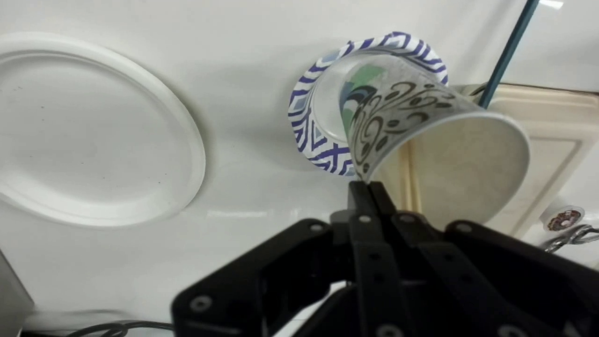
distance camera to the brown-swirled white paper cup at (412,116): 16 cm
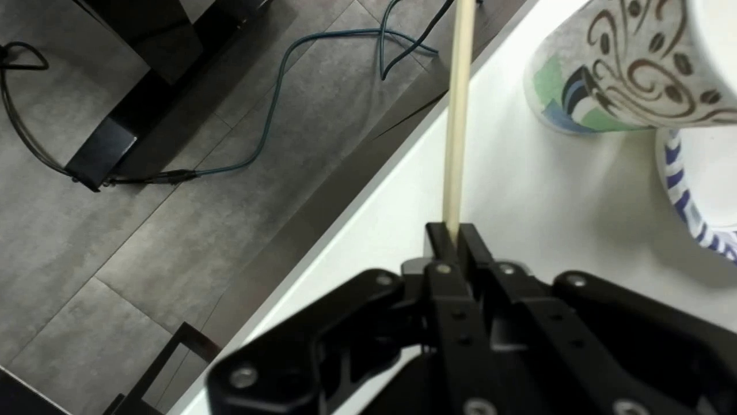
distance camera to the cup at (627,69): 16 cm
